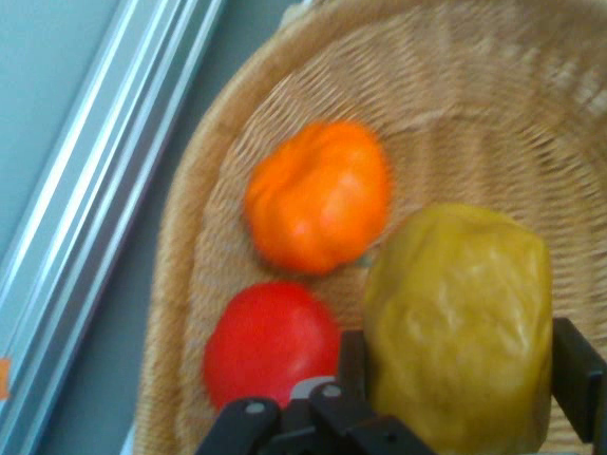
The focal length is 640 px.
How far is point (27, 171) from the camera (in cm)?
49.4
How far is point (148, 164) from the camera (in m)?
0.548
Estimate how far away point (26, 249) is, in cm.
49.8
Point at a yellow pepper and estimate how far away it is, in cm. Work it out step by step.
Location: (459, 325)
Edges: (364, 329), (552, 329)
Apparent span = 552 - 364 = 188 px
Real span ≈ 4.8 cm
Depth = focal length * real span / apparent span = 640 * 4.8 / 188 = 16.3 cm
